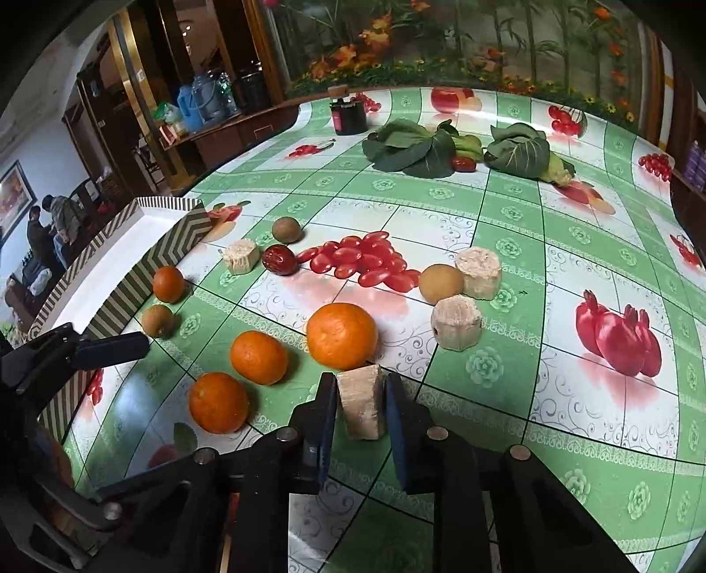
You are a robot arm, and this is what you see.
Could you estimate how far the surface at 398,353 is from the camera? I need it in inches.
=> Approx. 5.5 inches
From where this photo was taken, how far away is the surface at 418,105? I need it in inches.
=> Approx. 14.5 inches
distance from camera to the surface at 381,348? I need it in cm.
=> Approx. 14.3 centimetres
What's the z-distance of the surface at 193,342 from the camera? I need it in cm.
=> Approx. 16.8 centimetres
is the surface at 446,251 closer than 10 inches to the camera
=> Yes
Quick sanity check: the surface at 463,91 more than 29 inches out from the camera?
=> No
